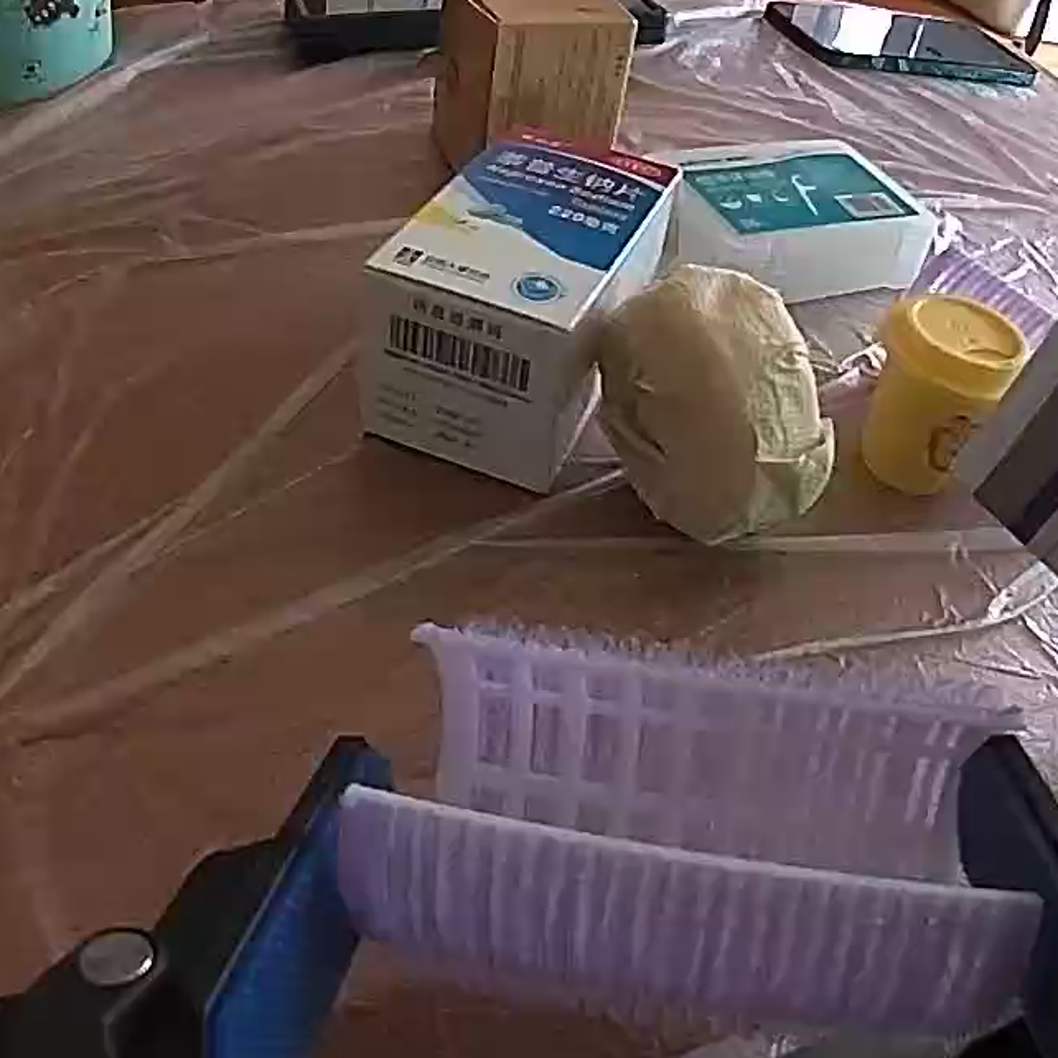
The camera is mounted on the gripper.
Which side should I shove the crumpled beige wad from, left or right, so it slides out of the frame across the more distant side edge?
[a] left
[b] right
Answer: b
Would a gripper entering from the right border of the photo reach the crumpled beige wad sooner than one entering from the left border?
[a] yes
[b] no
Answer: a
